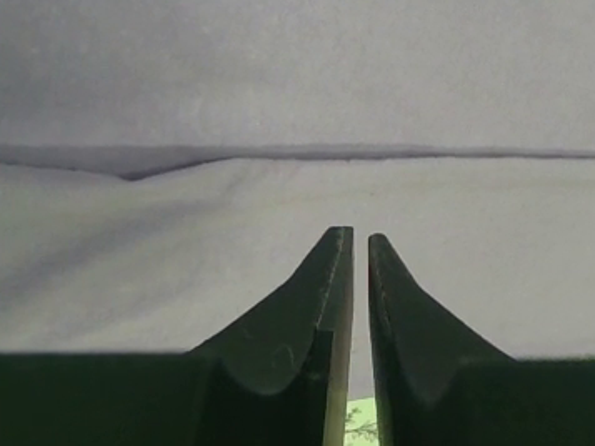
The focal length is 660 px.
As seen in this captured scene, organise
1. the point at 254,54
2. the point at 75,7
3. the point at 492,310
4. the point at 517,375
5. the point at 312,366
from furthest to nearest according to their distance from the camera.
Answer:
the point at 492,310 > the point at 254,54 > the point at 75,7 > the point at 312,366 > the point at 517,375

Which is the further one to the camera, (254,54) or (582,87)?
(582,87)

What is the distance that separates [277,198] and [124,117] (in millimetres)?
55

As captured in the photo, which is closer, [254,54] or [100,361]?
[100,361]

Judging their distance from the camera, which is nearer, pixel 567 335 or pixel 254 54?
pixel 254 54

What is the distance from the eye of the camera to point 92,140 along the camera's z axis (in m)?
0.179

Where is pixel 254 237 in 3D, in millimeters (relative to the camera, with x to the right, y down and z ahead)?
(-14, 4, 218)

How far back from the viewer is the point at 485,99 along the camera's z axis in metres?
0.218

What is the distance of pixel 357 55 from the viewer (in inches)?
7.49

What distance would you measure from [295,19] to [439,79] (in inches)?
2.19

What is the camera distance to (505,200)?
252 mm

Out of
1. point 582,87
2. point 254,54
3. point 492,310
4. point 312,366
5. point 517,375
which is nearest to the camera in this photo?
point 517,375

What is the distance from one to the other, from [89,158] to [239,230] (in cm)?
5.3

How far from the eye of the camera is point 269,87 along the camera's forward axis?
0.613 ft

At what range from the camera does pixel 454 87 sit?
0.688 ft

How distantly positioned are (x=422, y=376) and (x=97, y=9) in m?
0.128

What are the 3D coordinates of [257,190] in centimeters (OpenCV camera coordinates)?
(-1.2, -1.0, 20.6)

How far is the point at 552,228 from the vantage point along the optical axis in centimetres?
27.4

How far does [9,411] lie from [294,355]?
0.161 feet

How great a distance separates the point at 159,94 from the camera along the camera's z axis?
0.580ft

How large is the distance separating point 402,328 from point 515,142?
0.545ft

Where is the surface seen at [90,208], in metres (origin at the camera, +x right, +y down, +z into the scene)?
(-0.058, -0.004, 0.191)

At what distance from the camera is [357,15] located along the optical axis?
182 millimetres
